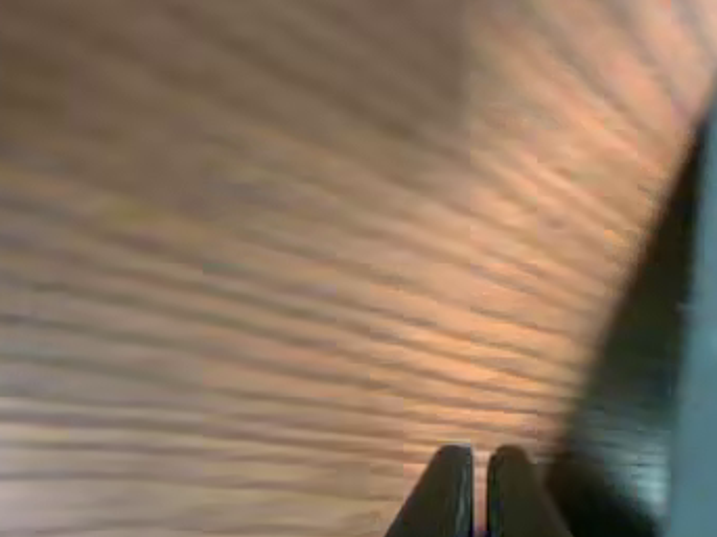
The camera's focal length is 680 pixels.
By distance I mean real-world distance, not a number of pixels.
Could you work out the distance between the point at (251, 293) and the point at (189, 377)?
1.8cm
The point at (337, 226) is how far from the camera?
12.4cm
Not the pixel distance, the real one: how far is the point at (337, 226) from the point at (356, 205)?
0.5cm
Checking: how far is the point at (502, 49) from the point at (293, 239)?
5.2cm
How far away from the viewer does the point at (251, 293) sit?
12.2cm
